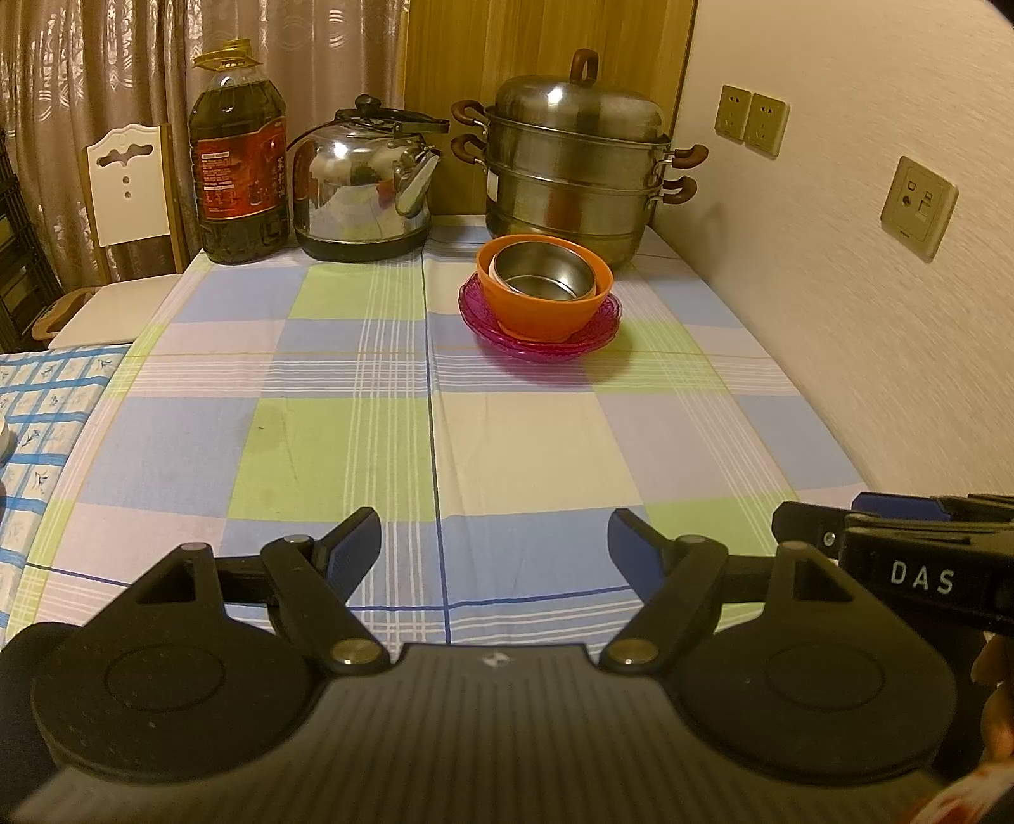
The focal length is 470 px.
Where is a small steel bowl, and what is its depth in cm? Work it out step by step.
Location: (544, 270)
Edges: (493, 259), (595, 282)
Apparent span = sqrt((595 - 493)^2 + (282 - 259)^2) = 105 px
Physical span ≈ 11.9 cm
Distance = focal length * physical span / apparent span = 470 * 11.9 / 105 = 53.3 cm
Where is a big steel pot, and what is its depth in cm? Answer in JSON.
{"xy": [575, 158], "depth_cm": 56.4}
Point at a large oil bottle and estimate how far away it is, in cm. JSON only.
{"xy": [237, 121], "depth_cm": 50.8}
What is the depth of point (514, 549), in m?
0.350
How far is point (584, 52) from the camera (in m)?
0.525
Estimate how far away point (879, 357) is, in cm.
40.5
